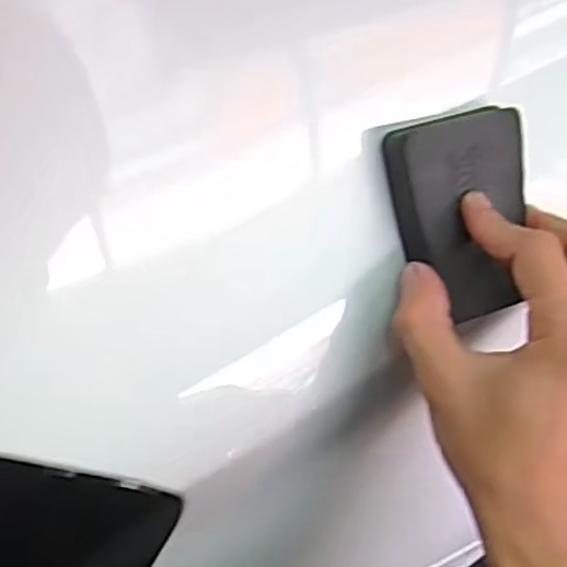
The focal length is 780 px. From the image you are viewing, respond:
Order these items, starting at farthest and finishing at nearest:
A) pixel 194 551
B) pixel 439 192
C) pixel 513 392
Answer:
pixel 194 551, pixel 439 192, pixel 513 392

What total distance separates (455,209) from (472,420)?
88 millimetres

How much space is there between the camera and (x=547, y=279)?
0.956ft

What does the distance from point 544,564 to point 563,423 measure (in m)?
0.052

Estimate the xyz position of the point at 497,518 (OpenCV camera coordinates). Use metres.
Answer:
(0.080, 0.088, 0.295)

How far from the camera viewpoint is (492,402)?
0.289m

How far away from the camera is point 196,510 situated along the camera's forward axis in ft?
1.151

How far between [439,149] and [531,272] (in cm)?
6.3

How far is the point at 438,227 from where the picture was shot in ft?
1.064

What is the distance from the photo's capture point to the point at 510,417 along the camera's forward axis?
0.940 feet

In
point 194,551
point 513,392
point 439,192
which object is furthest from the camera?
point 194,551

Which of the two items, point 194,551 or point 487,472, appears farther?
point 194,551

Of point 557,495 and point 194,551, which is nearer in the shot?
point 557,495

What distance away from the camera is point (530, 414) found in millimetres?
285

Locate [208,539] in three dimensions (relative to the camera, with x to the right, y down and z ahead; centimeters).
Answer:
(-3.6, 12.2, 37.1)

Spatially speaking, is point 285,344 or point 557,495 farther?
point 285,344

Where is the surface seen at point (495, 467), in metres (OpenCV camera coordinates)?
(0.078, 0.068, 0.292)

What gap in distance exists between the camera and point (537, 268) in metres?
0.294

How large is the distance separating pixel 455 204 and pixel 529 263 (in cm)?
4.3

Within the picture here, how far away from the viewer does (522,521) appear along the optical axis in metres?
0.290

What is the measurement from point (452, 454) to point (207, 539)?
135 millimetres

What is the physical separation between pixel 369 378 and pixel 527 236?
0.097 metres

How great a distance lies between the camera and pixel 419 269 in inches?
12.78
